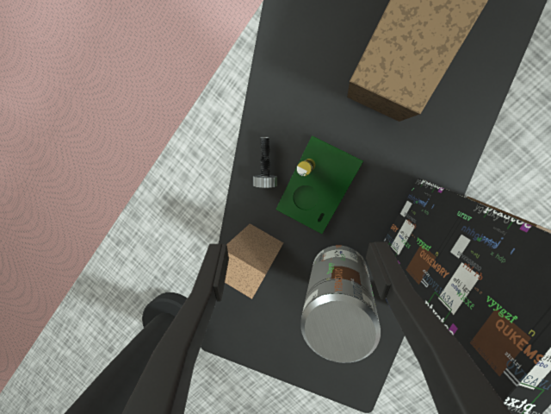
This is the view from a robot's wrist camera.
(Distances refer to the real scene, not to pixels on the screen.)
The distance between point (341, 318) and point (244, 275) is 100mm.
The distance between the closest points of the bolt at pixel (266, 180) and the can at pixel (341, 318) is 96mm.
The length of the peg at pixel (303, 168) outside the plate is 50mm.
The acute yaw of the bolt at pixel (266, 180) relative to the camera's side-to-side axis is 89 deg.
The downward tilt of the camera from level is 72 deg.
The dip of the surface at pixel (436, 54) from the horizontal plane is 0 deg.
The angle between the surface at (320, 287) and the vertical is 0 deg.
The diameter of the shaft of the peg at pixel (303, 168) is 14mm.
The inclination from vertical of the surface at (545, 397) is 75 deg.
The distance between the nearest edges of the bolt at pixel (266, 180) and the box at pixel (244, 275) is 53mm.
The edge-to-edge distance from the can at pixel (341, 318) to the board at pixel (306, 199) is 18mm.
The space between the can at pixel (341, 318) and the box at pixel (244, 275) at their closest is 44mm.
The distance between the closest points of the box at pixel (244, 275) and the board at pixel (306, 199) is 36mm.
